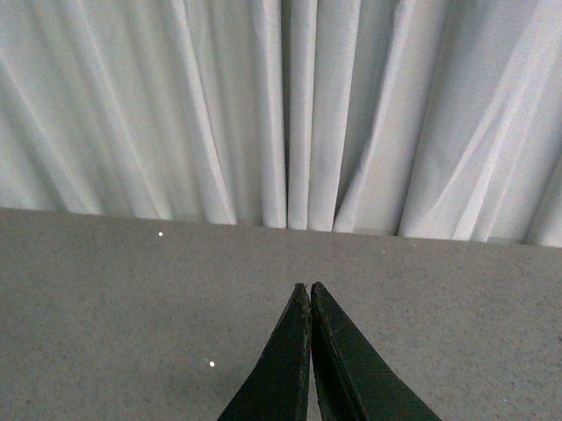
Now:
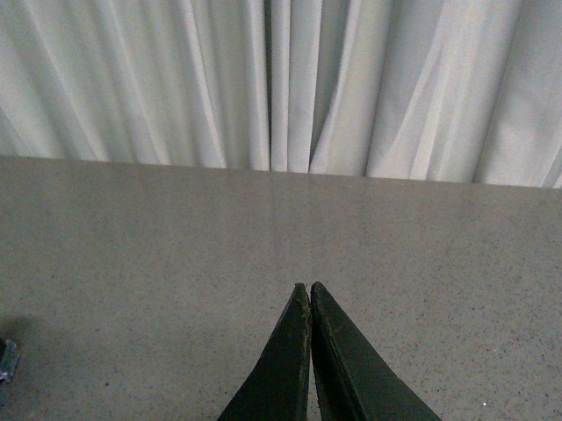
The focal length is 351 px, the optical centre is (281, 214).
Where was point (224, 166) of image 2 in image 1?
[233, 222]
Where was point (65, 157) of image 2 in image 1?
[53, 210]
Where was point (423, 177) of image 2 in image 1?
[468, 238]
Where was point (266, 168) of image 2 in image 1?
[282, 226]
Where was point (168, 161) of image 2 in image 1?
[168, 216]
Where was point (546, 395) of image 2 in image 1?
out of view
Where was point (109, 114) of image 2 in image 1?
[100, 166]
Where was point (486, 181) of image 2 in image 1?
[544, 243]
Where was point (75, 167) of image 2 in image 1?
[63, 225]
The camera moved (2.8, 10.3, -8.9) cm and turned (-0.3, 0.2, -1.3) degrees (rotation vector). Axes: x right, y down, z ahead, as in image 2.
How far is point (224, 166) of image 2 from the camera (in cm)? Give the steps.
Same point in image 1: (233, 222)
Lens distortion: small
Corrected for the turn = (233, 222) rotated by (0.3, -0.2, 1.3) degrees = (232, 219)
Shift in y = 219 − 166 = 53 px
Pixels from centre = 219 − 214 = 5 px
Depth = (focal length × move down − pixels from centre × move ahead) ÷ shift = (351 × 10.3 − 5 × (-8.9)) ÷ 53 = (3615.3 − (-44.5)) ÷ 53 = 3659.8 ÷ 53 = 69.1 cm
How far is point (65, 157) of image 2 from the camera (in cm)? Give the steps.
Same point in image 1: (53, 210)
Lens distortion: small
Corrected for the turn = (53, 210) rotated by (0.3, -0.2, 1.3) degrees = (51, 203)
Shift in y = 203 − 157 = 46 px
Pixels from centre = 203 − 214 = -11 px
Depth = (focal length × move down − pixels from centre × move ahead) ÷ shift = (351 × 10.3 − (-11) × (-8.9)) ÷ 46 = (3615.3 − 97.9) ÷ 46 = 3517.4 ÷ 46 = 76.5 cm
